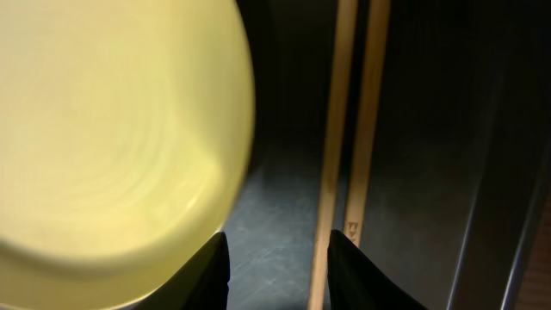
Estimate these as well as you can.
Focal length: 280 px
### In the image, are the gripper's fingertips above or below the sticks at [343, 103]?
below

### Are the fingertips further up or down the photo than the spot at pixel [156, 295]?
up

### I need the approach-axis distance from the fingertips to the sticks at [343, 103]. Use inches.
1.6

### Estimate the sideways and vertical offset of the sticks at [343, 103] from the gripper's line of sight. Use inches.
right: 1.1, up: 1.7

